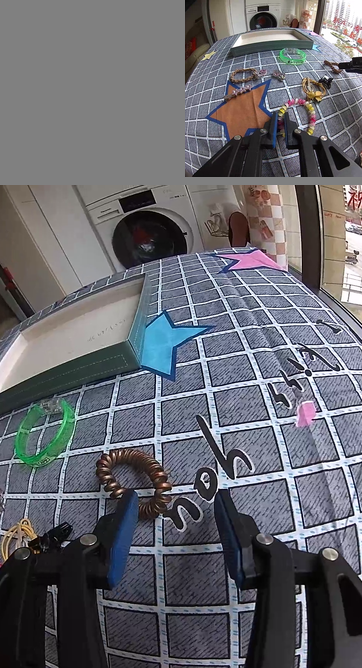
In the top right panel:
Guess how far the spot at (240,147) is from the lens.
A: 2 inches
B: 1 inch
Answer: A: 2 inches
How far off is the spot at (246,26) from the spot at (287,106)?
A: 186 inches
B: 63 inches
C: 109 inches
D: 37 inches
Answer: B: 63 inches
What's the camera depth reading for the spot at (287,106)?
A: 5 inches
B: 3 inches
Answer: A: 5 inches
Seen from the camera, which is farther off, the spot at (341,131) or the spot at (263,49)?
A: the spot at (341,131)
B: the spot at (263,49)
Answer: B: the spot at (263,49)
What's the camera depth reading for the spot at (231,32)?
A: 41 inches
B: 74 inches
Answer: A: 41 inches
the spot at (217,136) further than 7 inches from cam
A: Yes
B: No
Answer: B: No
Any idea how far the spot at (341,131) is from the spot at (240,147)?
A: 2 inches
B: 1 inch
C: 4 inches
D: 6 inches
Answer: D: 6 inches
